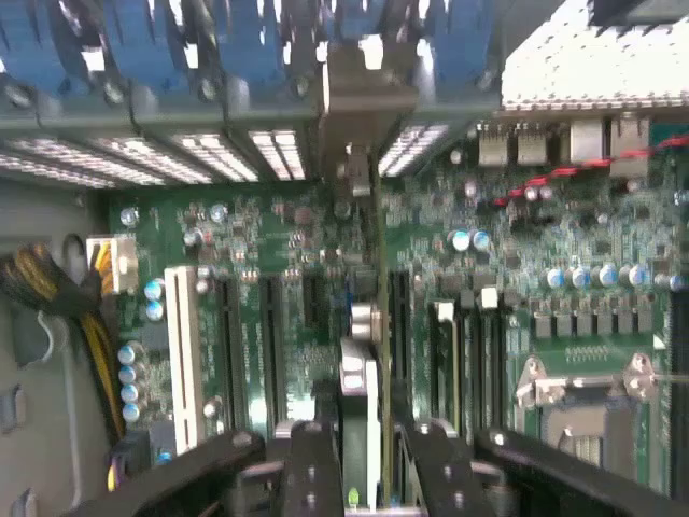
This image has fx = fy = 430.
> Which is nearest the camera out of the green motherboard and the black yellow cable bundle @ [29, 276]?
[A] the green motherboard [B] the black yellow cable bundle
B
